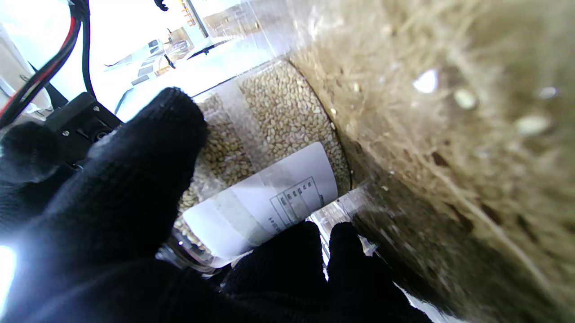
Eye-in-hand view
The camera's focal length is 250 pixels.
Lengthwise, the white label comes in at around 6.0 cm.
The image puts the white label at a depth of 9.6 cm.
